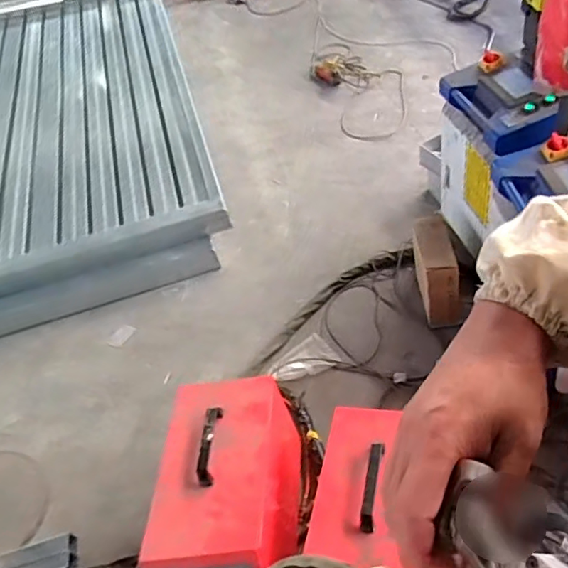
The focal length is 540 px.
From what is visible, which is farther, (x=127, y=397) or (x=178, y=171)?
(x=178, y=171)

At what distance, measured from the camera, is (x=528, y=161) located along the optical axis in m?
1.277

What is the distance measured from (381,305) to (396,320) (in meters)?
0.085

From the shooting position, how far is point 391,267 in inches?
81.66

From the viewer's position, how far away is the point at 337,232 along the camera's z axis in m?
2.309

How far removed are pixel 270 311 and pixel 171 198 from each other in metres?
0.685

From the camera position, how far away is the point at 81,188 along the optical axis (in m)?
2.635

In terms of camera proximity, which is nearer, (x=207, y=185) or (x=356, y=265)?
(x=356, y=265)

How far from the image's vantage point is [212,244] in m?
2.340

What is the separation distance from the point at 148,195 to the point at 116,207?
0.462ft

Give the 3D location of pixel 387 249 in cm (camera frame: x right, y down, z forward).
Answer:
(43.2, -13.3, 215.3)

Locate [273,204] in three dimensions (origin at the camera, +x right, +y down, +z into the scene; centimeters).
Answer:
(-1.8, -34.0, 246.4)

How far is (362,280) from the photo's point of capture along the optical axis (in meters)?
2.067

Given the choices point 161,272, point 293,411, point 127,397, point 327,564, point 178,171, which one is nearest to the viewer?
point 327,564

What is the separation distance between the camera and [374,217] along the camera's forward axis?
2.320 m

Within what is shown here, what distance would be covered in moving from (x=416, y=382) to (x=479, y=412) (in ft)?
4.897

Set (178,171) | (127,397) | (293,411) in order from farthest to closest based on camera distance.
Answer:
(178,171) → (127,397) → (293,411)

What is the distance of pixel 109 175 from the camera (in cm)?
270.3

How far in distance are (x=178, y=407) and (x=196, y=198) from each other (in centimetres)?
123.8

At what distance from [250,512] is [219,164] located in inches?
74.76

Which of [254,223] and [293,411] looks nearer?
[293,411]

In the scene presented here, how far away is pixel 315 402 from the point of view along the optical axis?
5.764 feet

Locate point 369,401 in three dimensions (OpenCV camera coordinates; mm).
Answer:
(289, 388, 1714)
